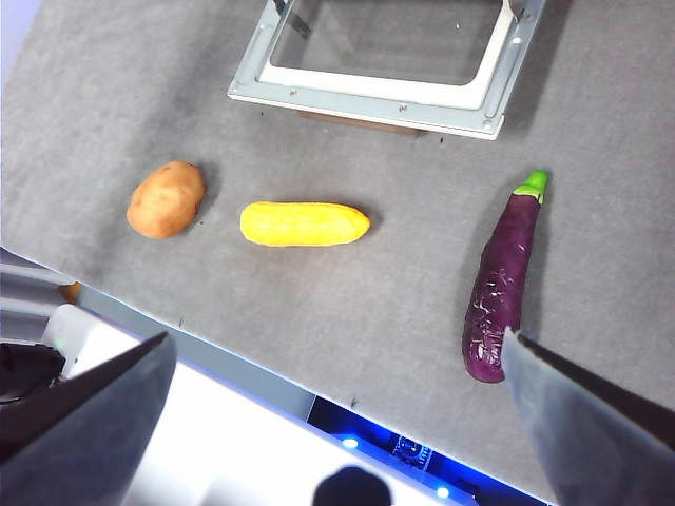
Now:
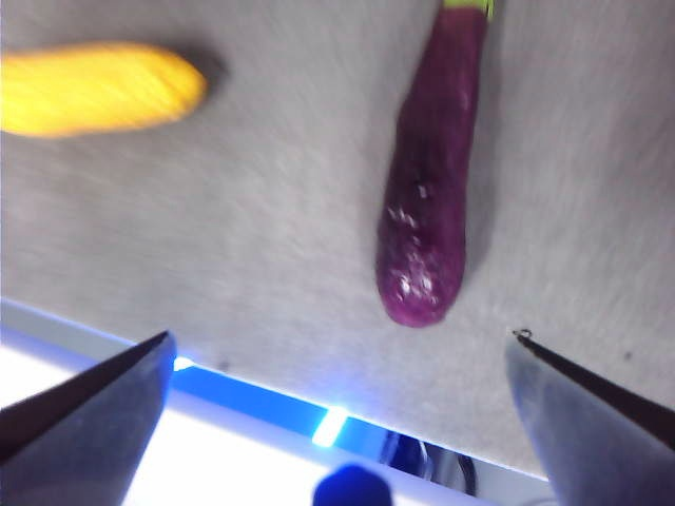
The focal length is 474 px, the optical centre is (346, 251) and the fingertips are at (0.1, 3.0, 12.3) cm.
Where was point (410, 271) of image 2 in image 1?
[484, 340]
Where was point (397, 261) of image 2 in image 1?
[476, 334]
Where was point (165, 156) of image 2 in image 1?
[336, 265]
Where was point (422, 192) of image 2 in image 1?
[494, 292]
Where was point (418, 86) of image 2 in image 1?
[494, 236]
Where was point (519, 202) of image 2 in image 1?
[557, 314]
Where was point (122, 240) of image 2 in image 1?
[301, 313]
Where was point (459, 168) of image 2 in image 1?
[518, 282]
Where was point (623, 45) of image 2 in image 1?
[622, 227]
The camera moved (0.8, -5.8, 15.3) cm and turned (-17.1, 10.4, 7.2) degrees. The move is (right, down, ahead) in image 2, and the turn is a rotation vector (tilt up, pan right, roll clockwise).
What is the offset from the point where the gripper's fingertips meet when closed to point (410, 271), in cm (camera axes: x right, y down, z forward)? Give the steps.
Same point in image 1: (484, 340)
Lens distortion: small
Without the rotation = (484, 340) rotated by (17.1, -10.4, -7.2) degrees = (394, 185)
Disparity in y = 185 - 271 = -86 px
Pixels from centre = 185 - 251 = -66 px
Depth = (focal length * move down - pixels from centre * move ahead) / disparity = (474 * (-5.8) - (-66) * 15.3) / (-86) = (-2749.2 - (-1009.8)) / (-86) = -1739.4 / (-86) = 20.2 cm
Right of the camera = (x - centre x) * depth / focal length = (410 - 346) * 20.2 / 474 = 2.7 cm
Down from the camera = (y - centre y) * depth / focal length = (271 - 251) * 20.2 / 474 = 0.9 cm
From the fingertips = (right, down, depth) - fingertips = (2.7, 0.9, 20.2) - (0.1, 3.0, 12.3) = (2.6, -2.1, 7.9) cm
Between the fingers? no
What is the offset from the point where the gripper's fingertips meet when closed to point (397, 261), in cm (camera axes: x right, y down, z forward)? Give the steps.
Same point in image 1: (476, 334)
Lens distortion: small
Without the rotation = (476, 334) rotated by (17.1, -10.4, -7.2) degrees = (387, 180)
Disparity in y = 180 - 261 = -81 px
Pixels from centre = 180 - 251 = -71 px
Depth = (focal length * move down - pixels from centre * move ahead) / disparity = (474 * (-5.8) - (-71) * 15.3) / (-81) = (-2749.2 - (-1086.3)) / (-81) = -1662.9 / (-81) = 20.5 cm
Right of the camera = (x - centre x) * depth / focal length = (397 - 346) * 20.5 / 474 = 2.2 cm
Down from the camera = (y - centre y) * depth / focal length = (261 - 251) * 20.5 / 474 = 0.4 cm
From the fingertips = (right, down, depth) - fingertips = (2.2, 0.4, 20.5) - (0.1, 3.0, 12.3) = (2.1, -2.6, 8.2) cm
Between the fingers? no
